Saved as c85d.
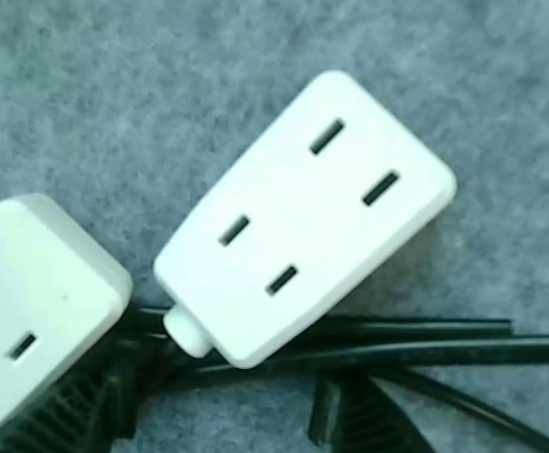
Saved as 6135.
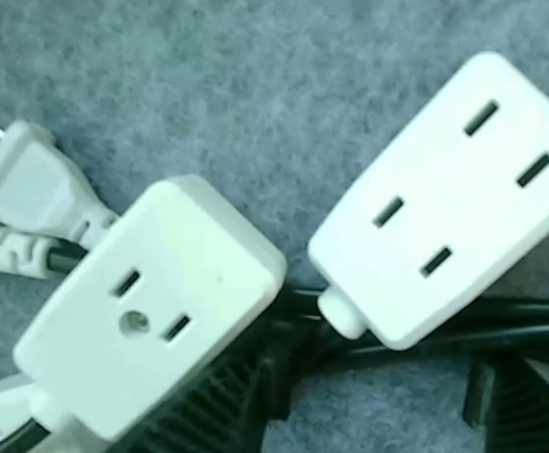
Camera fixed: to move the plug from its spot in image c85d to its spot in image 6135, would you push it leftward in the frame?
no

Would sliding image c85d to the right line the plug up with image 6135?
yes

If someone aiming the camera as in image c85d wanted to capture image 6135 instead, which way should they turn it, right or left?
left

